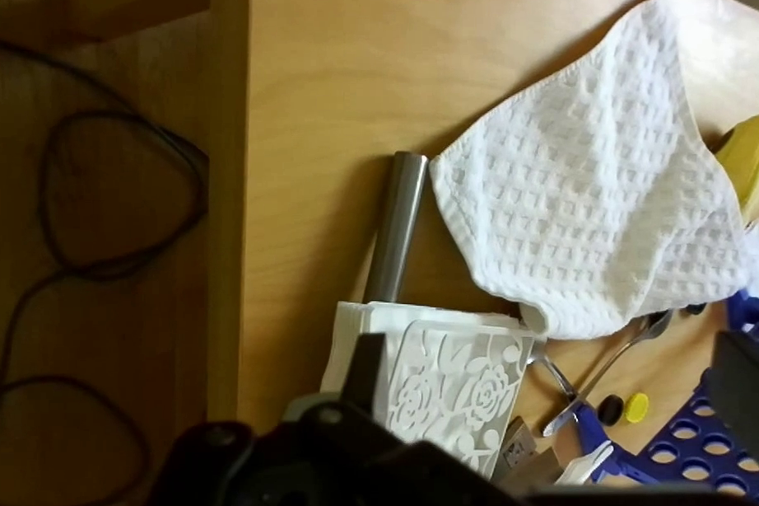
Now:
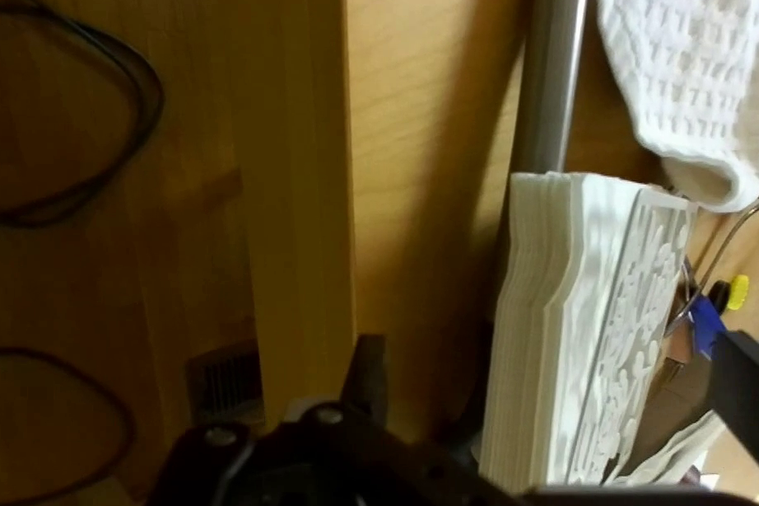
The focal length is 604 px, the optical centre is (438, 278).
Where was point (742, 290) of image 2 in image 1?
[640, 406]
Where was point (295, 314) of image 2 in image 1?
[213, 373]
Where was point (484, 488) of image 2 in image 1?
on the gripper
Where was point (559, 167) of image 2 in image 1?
[392, 297]
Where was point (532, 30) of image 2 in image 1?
[385, 209]
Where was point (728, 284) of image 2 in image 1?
[623, 399]
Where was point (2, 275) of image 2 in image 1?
[67, 316]
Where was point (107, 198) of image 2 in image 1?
[160, 263]
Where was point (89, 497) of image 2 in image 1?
out of view
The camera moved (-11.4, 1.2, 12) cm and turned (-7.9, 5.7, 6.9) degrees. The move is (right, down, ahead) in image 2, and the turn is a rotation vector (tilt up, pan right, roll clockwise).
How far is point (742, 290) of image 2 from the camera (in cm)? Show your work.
In image 1: (640, 406)
Lens distortion: small
With the camera's turn undone = (640, 406) rotated by (7.9, -5.7, -6.9) degrees = (581, 298)
Parallax in x = 581 - 742 = -161 px
Pixels from centre = 581 - 438 = 143 px
Depth = (focal length · move right - pixels from centre · move ahead) / parallax = (604 · (-11.4) - 143 · 12) / (-161) = (-6885.6 - 1716) / (-161) = -8601.6 / (-161) = 53.4 cm
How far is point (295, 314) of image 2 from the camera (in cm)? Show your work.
In image 1: (213, 373)
Lens distortion: small
With the camera's turn undone = (213, 373) rotated by (7.9, -5.7, -6.9) degrees = (155, 322)
Parallax in x = 155 - 295 = -140 px
Pixels from centre = 155 - 438 = -283 px
Depth = (focal length · move right - pixels from centre · move ahead) / parallax = (604 · (-11.4) - (-283) · 12) / (-140) = (-6885.6 - (-3396)) / (-140) = -3489.6 / (-140) = 24.9 cm
